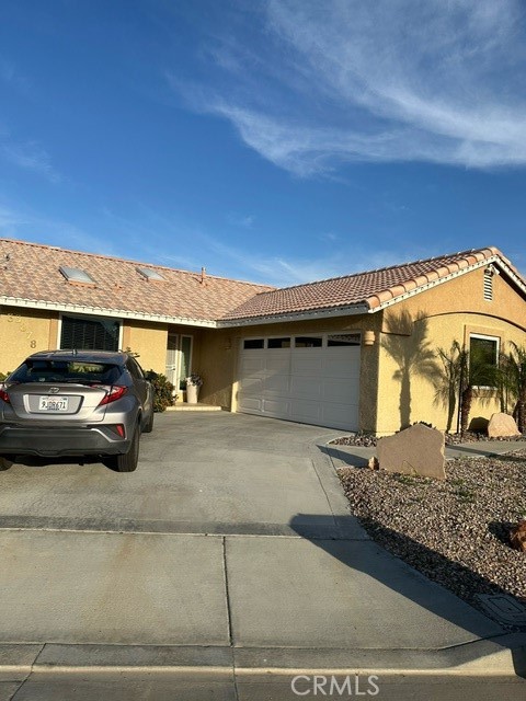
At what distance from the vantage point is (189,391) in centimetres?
1756

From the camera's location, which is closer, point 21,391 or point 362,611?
point 362,611

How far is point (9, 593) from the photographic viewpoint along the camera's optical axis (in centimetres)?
415

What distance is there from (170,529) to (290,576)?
1.43m

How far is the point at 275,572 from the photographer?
15.6ft

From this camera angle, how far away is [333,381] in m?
12.9

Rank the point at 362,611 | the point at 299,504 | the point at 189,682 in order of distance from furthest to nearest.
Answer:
the point at 299,504 → the point at 362,611 → the point at 189,682

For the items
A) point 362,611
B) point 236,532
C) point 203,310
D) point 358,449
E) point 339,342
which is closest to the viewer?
point 362,611

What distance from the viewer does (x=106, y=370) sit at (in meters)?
7.06

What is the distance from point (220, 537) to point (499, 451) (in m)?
7.14

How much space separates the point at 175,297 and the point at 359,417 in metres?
7.28

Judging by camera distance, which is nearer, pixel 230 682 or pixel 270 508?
pixel 230 682

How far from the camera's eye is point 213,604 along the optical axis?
4.15 metres

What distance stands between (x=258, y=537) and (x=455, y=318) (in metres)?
9.28

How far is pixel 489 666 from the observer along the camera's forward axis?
355 cm

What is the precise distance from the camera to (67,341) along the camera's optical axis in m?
14.4

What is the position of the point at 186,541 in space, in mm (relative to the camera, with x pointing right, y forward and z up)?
(-694, 5293, -1742)

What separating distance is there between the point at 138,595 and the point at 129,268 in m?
15.1

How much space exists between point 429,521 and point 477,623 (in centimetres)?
210

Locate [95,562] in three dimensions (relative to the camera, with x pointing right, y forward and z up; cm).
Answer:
(-136, 474, -173)

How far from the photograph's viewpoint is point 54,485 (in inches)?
266

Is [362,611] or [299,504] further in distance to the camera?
[299,504]

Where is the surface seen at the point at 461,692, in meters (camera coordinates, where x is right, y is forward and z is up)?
(1.13, 3.29, -1.94)
